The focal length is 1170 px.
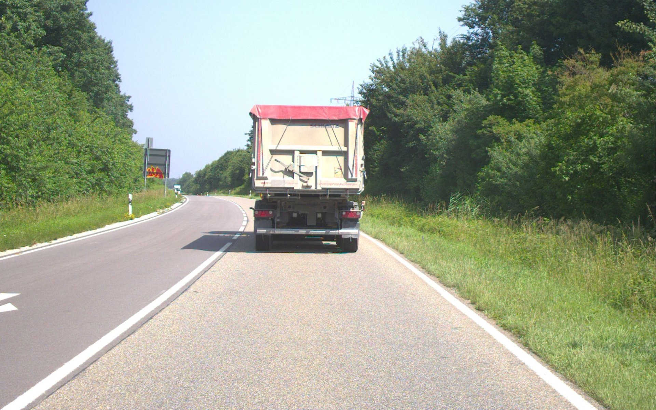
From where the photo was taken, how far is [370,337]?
12.1 metres

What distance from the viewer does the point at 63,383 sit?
8.99m

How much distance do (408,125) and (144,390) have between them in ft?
189

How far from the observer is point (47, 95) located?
49.7 metres

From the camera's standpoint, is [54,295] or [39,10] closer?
[54,295]

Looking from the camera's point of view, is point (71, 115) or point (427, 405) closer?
point (427, 405)

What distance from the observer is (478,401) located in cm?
854

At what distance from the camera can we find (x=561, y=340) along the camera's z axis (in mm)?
11243

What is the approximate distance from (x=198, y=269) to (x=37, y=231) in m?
10.6

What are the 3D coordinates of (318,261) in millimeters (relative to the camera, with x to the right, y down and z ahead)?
(-139, 1244, 24193)

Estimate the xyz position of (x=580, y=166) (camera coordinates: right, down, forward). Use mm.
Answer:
(6245, -847, 28670)

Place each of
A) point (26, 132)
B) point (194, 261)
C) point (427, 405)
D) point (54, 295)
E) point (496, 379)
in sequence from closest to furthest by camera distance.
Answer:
point (427, 405) < point (496, 379) < point (54, 295) < point (194, 261) < point (26, 132)

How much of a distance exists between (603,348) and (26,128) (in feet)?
114

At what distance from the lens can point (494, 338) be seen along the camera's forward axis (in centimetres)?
1224

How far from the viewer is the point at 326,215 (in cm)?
2646

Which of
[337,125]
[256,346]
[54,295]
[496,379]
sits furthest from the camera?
[337,125]

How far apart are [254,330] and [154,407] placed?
4455 millimetres

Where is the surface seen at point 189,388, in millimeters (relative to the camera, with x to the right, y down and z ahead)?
(-1035, 1414, 8858)

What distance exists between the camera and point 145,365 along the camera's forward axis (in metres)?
9.96

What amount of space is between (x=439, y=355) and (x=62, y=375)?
139 inches

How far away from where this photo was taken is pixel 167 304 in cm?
1502

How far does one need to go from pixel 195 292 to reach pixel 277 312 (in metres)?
2.70

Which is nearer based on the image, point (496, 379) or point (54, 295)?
point (496, 379)
